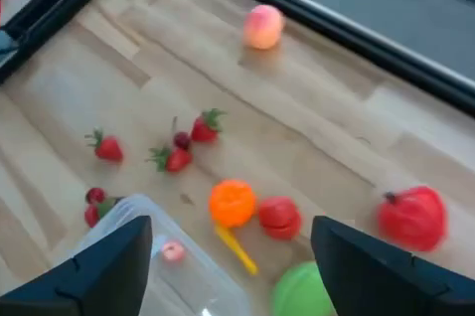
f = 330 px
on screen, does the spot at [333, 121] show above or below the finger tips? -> Above.
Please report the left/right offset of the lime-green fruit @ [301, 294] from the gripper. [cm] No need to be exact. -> 7 cm to the right.
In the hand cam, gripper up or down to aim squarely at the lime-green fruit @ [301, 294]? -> Down.
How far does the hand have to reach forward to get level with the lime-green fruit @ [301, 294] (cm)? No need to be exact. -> ~14 cm.
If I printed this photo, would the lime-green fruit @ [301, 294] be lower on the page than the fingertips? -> Yes.
